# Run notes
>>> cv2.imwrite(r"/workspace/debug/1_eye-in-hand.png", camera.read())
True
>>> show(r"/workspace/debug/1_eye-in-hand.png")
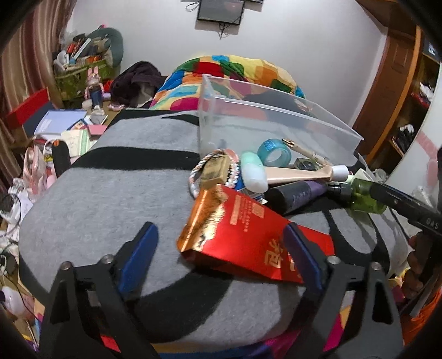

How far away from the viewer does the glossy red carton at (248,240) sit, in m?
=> roughly 0.101 metres
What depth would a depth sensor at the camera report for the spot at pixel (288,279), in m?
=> roughly 0.096 metres
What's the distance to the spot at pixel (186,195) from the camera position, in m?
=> roughly 0.149 metres
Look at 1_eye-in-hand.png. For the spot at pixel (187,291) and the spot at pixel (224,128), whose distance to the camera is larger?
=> the spot at pixel (224,128)
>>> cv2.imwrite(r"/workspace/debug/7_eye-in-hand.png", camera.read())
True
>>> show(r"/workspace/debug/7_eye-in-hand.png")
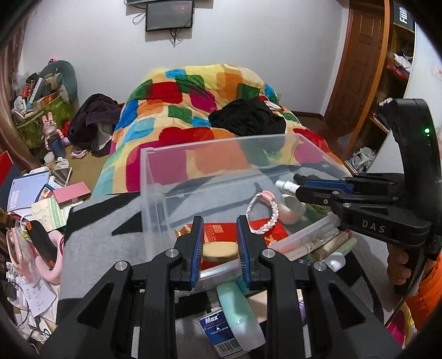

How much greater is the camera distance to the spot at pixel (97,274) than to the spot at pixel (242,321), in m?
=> roughly 0.027 metres
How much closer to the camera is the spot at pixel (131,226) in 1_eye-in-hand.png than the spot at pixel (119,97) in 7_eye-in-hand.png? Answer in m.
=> 1.206 metres
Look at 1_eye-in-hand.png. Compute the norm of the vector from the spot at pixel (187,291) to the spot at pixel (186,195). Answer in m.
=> roughly 0.084 metres
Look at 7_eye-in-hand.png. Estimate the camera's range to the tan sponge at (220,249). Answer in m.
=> roughly 0.107 metres
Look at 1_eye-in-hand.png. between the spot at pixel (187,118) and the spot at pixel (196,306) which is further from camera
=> the spot at pixel (187,118)
